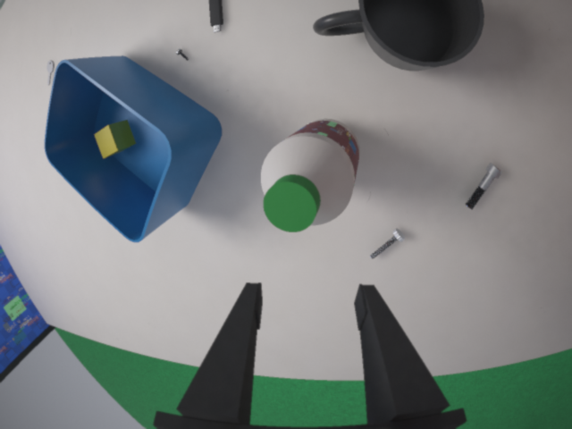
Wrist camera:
1. Depth of the bolt located at (387,244) from the viewer (millimeters)? Return JSON.
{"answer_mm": 286}
2. From where the camera stands, is the bin located at (141,163) or the mug located at (411,29) closer? Return JSON.
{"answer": "mug"}
3. Can you tell how far the plug located at (215,14) is from the camera (millimeters)? Return JSON.
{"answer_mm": 234}
4. What depth would a depth sensor at the camera report for point (525,216) (millimeters)? Return JSON.
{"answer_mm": 236}
